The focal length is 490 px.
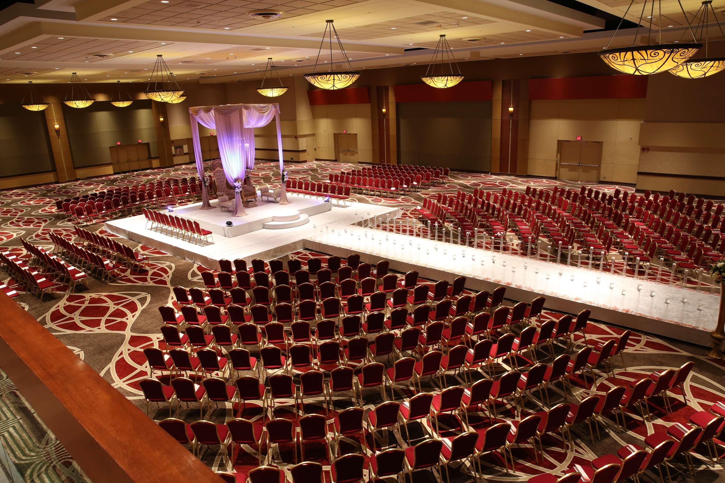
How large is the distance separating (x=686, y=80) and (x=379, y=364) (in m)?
17.7

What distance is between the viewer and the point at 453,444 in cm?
493

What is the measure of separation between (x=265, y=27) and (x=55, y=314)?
309 inches

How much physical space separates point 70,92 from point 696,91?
3086 centimetres

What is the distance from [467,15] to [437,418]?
8.35 meters

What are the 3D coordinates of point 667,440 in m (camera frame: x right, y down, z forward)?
(2.91, 1.90, 4.69)

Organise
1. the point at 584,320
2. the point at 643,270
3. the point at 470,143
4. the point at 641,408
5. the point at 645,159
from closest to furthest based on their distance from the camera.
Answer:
the point at 641,408, the point at 584,320, the point at 643,270, the point at 645,159, the point at 470,143

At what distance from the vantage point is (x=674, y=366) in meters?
7.35

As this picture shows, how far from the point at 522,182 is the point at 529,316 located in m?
15.5

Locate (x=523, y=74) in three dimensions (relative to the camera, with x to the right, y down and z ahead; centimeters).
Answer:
(741, -772, 2266)

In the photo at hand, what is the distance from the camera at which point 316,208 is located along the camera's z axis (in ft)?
55.3

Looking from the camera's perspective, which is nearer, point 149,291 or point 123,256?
point 149,291

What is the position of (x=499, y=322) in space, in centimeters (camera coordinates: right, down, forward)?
(223, 132, 798)

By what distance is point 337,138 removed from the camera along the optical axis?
31.6m

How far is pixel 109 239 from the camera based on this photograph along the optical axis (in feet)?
43.0

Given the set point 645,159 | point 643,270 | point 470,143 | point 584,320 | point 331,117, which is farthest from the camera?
point 331,117

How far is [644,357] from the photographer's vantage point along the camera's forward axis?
757cm

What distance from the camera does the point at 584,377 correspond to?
6922 millimetres

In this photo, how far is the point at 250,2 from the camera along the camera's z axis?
8.48 m

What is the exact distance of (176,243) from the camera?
13938mm

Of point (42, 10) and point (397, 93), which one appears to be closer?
point (42, 10)

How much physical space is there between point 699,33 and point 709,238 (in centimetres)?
676

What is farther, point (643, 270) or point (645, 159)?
point (645, 159)
